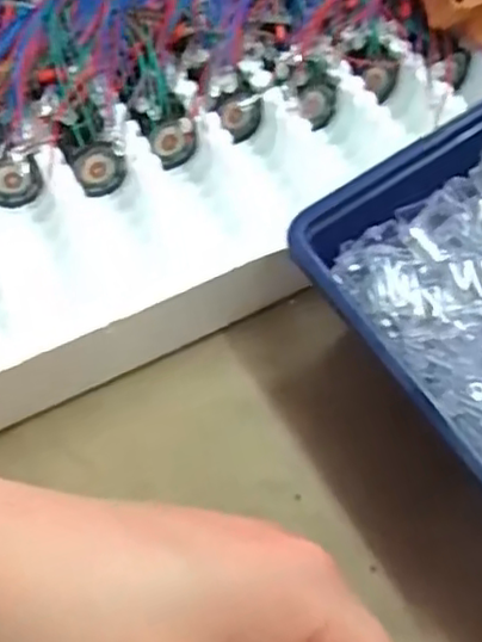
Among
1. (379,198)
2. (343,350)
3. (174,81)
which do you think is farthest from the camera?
(174,81)

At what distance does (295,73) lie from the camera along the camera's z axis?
347 mm

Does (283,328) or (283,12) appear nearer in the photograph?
(283,328)

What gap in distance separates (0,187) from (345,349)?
0.160 m

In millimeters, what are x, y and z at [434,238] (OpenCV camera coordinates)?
(70, -29, 273)

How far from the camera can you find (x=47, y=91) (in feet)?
1.101

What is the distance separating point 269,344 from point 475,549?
0.372 feet

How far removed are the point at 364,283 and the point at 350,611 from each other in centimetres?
13.9

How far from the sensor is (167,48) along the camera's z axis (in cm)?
35.1

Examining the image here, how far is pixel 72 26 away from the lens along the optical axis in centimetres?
34.9

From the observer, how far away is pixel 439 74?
350mm

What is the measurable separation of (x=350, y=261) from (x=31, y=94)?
0.518 ft

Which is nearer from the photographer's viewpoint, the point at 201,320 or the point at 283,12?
the point at 201,320

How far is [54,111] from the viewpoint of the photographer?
0.335 m

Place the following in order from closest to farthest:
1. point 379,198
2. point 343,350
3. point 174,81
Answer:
point 379,198
point 343,350
point 174,81

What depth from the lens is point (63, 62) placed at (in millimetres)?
341

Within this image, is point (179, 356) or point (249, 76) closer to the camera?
point (179, 356)

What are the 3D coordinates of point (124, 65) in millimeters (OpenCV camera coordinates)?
(-49, -109, 344)

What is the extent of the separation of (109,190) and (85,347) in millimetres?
99

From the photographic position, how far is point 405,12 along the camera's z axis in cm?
36.1

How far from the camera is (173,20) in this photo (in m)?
0.353

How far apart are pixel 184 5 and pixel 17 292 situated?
0.481 ft

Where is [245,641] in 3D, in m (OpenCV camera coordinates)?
(0.001, 0.065, 0.151)
